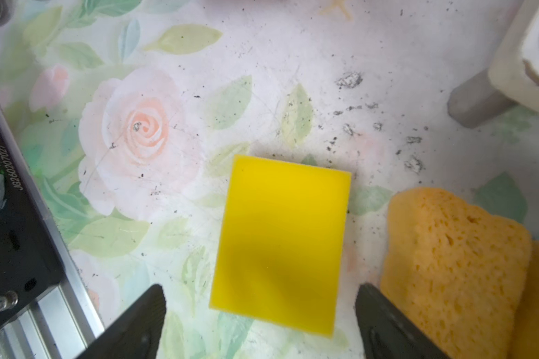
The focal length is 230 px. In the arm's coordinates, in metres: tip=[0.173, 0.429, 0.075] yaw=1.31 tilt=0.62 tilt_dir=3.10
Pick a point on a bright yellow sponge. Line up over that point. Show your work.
Bright yellow sponge: pixel (282, 243)
Spot straight below the gripper: (268, 271)
Gap right in the image: about 0.009 m
Gap up in the image: about 0.014 m
Image right, in the arm's axes = (cos(yaw), sin(yaw)) = (cos(1.31), sin(1.31)) = (0.258, 0.966)
Image up, in the arm's axes = (-sin(yaw), cos(yaw)) = (-0.966, 0.258)
Move = gap right * image right + gap up * image up = 0.009 * (0.258, 0.966) + 0.014 * (-0.966, 0.258) = (-0.011, 0.012) m
Goal = tip + move = (0.173, 0.429) + (-0.011, 0.012) = (0.162, 0.441) m
Distance to move = sqrt((-0.011)^2 + 0.012^2) = 0.016 m
Lined up before moving (within 0.02 m)? 0.016 < 0.02, so yes
